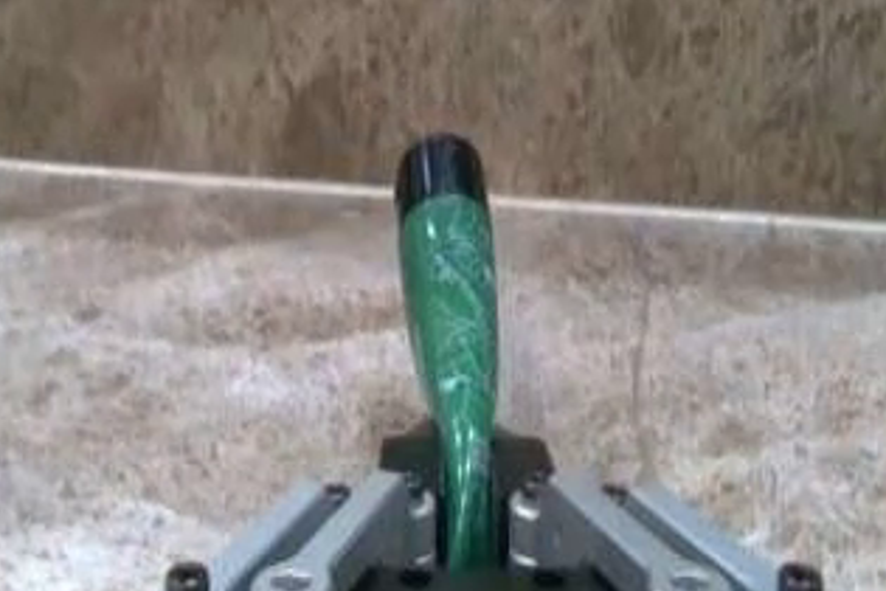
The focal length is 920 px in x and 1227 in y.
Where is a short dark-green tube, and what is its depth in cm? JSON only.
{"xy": [448, 322], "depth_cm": 21.2}
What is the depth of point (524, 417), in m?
0.259
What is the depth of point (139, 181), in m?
0.391
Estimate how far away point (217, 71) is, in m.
0.379
